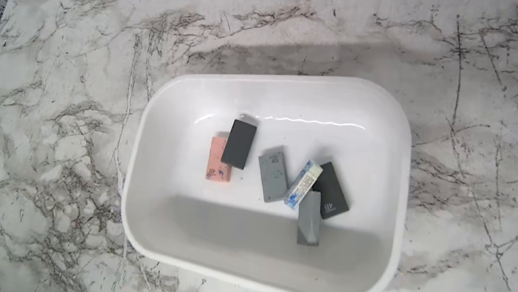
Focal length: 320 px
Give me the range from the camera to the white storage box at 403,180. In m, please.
0.225 m.
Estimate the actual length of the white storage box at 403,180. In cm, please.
24.9 cm.
